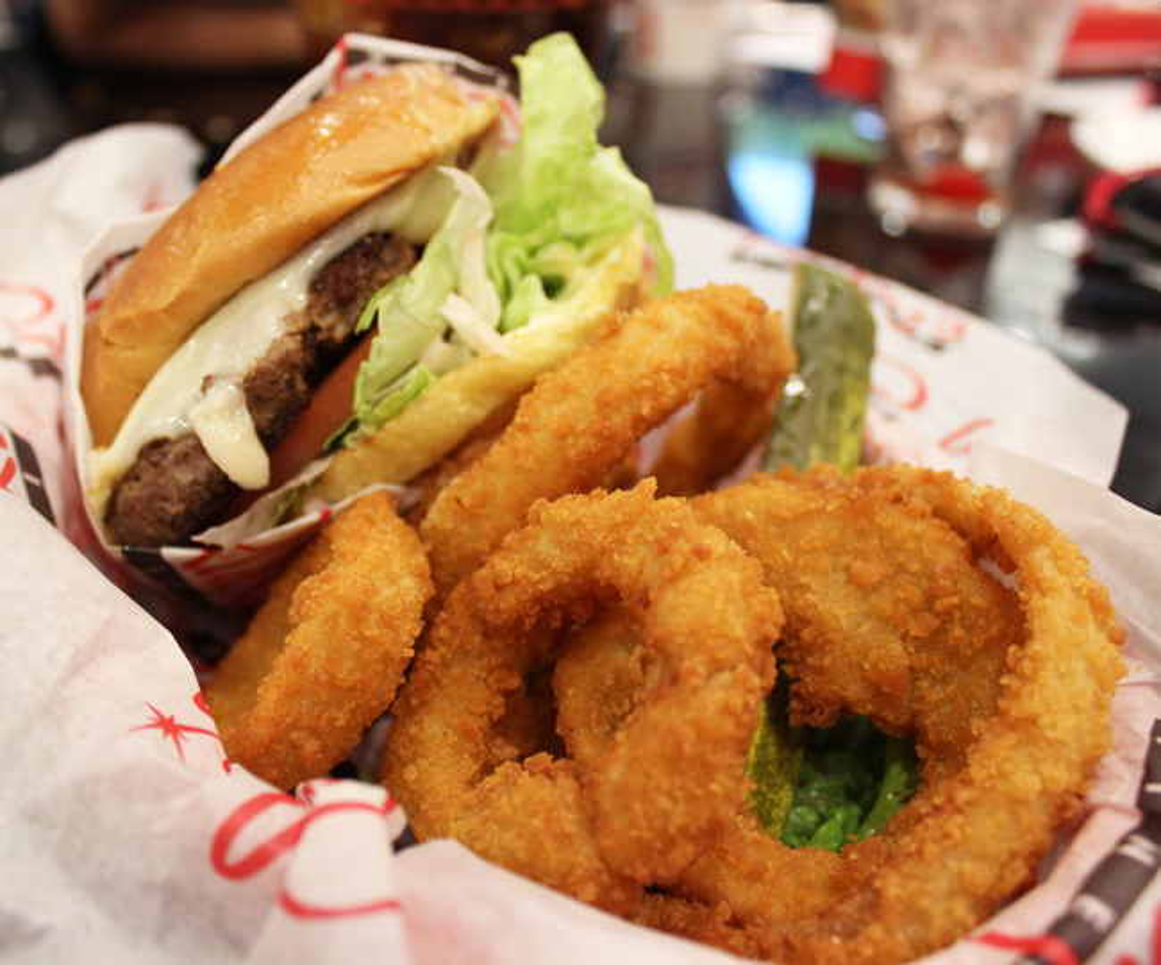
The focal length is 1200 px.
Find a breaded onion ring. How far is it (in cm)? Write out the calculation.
Location: (924, 696)
Edges: (860, 960), (963, 481)
Size in the image = √((963 − 860)² + (960 − 481)²) = 490 px
Physical size ≈ 7.5 cm
Depth = focal length × physical size / size in the image = 1200 × 7.5 / 490 = 18.4 cm
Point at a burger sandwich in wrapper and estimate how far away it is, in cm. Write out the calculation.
Location: (358, 297)
Edges: (84, 485), (599, 120)
Size in the image = √((599 − 84)² + (485 − 120)²) = 631 px
Physical size ≈ 11.7 cm
Depth = focal length × physical size / size in the image = 1200 × 11.7 / 631 = 22.3 cm
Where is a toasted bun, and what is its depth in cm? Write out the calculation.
Location: (263, 220)
Edges: (81, 374), (442, 74)
Size in the image = √((442 − 81)² + (374 − 74)²) = 469 px
Physical size ≈ 8.5 cm
Depth = focal length × physical size / size in the image = 1200 × 8.5 / 469 = 21.7 cm
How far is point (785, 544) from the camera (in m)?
0.207
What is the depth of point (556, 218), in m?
0.252
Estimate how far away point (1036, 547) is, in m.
0.190
